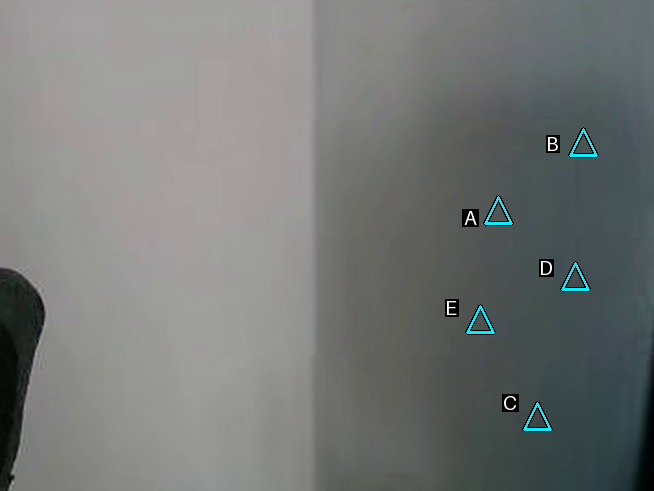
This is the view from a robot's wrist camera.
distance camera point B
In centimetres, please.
6.5 cm or so.
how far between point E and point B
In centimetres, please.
approx 1.7 cm
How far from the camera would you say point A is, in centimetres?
Somewhere near 6.6 cm.
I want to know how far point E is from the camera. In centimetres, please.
I'd estimate 6.8 cm.
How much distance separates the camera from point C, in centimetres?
7.0 cm or so.
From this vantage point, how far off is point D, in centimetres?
Point D sits about 6.8 cm away.
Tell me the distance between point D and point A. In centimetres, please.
Around 0.9 cm.
